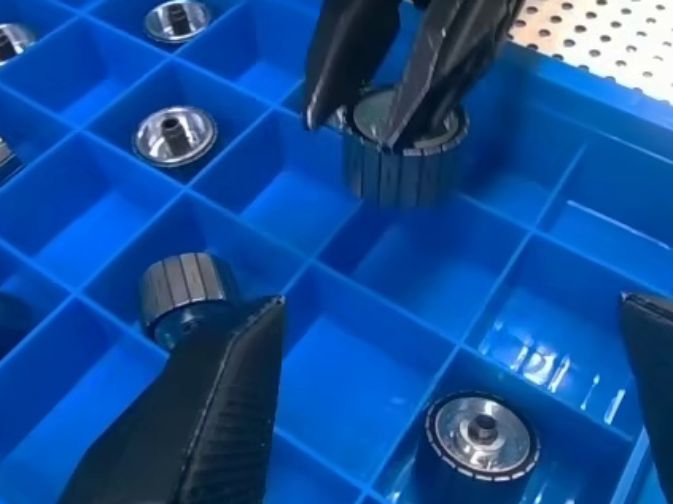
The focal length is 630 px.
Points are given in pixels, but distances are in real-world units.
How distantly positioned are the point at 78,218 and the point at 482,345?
170 millimetres

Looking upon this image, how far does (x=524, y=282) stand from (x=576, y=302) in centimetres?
2.0

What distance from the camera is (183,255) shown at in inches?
8.74

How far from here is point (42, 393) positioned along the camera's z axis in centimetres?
21.2

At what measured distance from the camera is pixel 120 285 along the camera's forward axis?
0.735 ft

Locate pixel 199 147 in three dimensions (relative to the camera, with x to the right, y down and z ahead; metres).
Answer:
(-0.055, -0.042, 0.258)

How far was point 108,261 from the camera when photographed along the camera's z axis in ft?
0.71

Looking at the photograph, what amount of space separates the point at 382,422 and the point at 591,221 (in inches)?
4.63

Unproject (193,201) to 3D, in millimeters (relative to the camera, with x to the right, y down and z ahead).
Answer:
(-52, -19, 233)

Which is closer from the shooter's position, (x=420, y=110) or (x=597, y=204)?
(x=420, y=110)

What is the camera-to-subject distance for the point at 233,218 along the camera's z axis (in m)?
0.23

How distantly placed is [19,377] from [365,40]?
0.15m

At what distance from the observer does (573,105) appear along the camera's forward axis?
0.23 metres

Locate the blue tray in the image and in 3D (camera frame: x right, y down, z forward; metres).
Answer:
[638,217], at (0.119, -0.014, 0.238)

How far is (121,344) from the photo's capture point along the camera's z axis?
220 millimetres

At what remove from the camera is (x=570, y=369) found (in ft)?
0.69

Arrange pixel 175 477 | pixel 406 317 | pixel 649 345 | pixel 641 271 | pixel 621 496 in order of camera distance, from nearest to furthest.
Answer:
pixel 175 477, pixel 649 345, pixel 621 496, pixel 406 317, pixel 641 271

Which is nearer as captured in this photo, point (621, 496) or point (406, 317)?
point (621, 496)

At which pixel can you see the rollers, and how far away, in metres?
(479, 436), 0.182 metres
